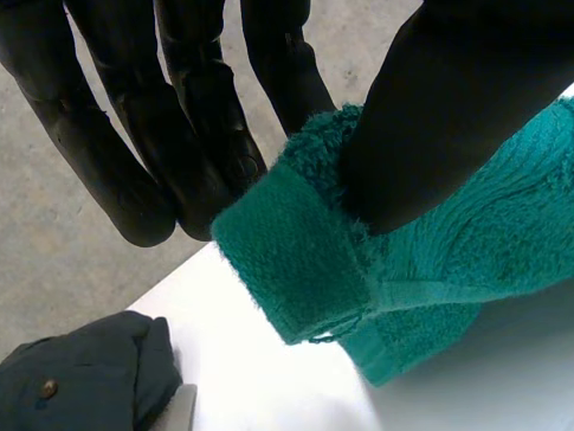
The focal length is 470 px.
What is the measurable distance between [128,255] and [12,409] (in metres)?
0.336

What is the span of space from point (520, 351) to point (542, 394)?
3.3 cm

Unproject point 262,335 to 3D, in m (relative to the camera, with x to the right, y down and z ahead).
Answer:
(-0.023, 0.110, 0.417)

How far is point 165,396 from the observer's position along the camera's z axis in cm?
37.3

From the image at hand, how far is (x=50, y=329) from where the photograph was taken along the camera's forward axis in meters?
0.620

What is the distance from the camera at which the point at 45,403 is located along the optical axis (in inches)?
13.24

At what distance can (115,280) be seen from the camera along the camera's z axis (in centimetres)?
65.1

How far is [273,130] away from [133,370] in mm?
471

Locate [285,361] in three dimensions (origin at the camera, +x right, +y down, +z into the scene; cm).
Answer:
(-0.1, 12.0, 37.4)

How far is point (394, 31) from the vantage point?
80.0 cm

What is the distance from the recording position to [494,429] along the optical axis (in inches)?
10.05

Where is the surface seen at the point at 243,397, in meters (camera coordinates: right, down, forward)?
(-0.035, 0.145, 0.361)

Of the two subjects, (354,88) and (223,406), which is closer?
(223,406)

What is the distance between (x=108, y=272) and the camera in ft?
2.115

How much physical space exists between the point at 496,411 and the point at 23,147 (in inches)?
22.81

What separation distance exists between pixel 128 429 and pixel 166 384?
57 millimetres

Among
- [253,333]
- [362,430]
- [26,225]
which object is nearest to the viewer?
[362,430]

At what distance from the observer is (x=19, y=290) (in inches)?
23.42

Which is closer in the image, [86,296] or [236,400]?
[236,400]

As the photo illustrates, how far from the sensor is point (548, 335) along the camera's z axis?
0.284m

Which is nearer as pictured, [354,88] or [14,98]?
[14,98]

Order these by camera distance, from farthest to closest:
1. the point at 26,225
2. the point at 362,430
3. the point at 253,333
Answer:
1. the point at 26,225
2. the point at 253,333
3. the point at 362,430

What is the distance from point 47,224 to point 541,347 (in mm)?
571
